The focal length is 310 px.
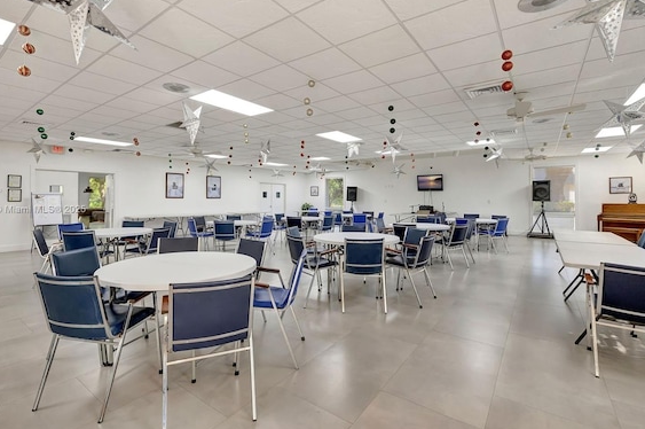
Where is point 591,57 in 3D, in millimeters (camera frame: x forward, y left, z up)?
(3431, -2843, 1665)

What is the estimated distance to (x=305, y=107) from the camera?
5046mm

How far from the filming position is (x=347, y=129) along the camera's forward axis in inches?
260

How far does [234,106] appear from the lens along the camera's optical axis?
4.97 meters

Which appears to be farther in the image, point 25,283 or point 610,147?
point 610,147

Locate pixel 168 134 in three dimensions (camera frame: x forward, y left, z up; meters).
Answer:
(6.95, 3.59, 1.85)

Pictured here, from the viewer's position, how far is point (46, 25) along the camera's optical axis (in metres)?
2.55

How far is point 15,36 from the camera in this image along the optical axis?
8.87 ft

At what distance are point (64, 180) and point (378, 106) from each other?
9.27 m

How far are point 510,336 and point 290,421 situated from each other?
235 centimetres

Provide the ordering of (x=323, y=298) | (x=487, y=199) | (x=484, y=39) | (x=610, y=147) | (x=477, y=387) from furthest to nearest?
(x=487, y=199) → (x=610, y=147) → (x=323, y=298) → (x=484, y=39) → (x=477, y=387)

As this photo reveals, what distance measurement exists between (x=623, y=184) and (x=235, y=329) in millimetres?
13481

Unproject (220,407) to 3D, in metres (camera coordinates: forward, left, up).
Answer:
(1.95, 0.65, -1.22)

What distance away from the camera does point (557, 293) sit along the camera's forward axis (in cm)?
453

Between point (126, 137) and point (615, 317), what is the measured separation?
8.74m

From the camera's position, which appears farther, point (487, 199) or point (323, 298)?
point (487, 199)

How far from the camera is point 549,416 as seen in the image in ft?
6.47

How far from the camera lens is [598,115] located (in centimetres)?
576

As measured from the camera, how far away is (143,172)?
1035 centimetres

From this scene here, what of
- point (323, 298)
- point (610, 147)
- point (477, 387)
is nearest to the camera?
point (477, 387)

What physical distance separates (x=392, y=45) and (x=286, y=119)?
3.07 metres

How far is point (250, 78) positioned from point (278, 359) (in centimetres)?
319
